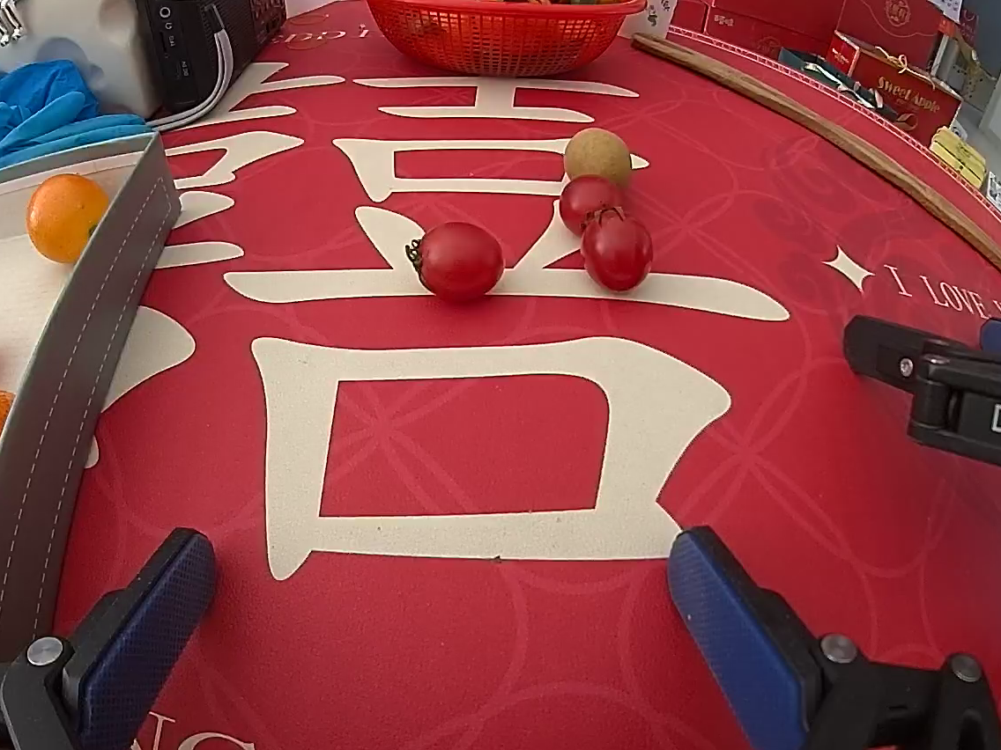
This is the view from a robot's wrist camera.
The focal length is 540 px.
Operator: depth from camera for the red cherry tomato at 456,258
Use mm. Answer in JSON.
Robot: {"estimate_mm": 144}
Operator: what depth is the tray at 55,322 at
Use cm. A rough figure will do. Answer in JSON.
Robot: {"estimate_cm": 11}
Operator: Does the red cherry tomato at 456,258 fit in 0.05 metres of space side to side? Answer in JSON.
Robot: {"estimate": true}
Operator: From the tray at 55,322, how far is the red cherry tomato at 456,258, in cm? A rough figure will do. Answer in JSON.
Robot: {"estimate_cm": 11}
